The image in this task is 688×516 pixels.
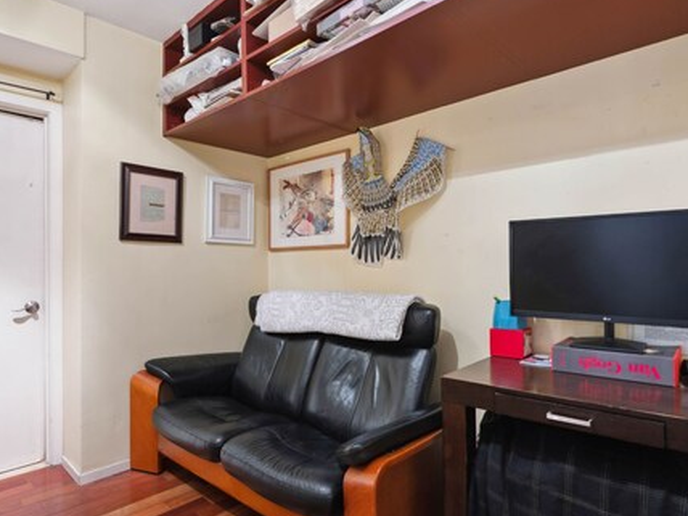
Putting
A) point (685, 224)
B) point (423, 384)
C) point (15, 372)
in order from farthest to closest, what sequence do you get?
point (15, 372) → point (423, 384) → point (685, 224)

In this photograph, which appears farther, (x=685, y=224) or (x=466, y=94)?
(x=466, y=94)

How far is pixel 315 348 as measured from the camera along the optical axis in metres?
2.33

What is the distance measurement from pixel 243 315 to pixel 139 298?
2.41 ft

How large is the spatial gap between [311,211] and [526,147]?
52.8 inches

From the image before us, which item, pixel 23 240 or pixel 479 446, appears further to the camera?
pixel 23 240

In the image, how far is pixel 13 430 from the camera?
7.80 feet

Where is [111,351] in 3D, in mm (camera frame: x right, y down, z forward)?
(-1326, 534, 2384)

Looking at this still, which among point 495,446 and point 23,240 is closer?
point 495,446

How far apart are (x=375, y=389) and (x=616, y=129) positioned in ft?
4.79

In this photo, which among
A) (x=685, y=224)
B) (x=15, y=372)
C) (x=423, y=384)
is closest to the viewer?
(x=685, y=224)

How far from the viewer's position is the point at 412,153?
7.36 feet

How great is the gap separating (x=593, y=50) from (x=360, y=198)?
1.22m

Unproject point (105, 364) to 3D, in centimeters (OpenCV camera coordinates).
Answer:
(-135, 60, 236)

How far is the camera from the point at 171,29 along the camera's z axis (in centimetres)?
251

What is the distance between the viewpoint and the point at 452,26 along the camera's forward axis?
58.7 inches

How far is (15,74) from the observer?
2.39 meters

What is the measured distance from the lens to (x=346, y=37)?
1.62 meters

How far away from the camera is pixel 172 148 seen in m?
2.67

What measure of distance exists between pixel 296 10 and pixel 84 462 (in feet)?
8.10

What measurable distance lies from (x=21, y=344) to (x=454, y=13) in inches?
109

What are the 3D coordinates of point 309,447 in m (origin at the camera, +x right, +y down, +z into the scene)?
(-0.15, 0.80, 1.78)

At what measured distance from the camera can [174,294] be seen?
2.64 m
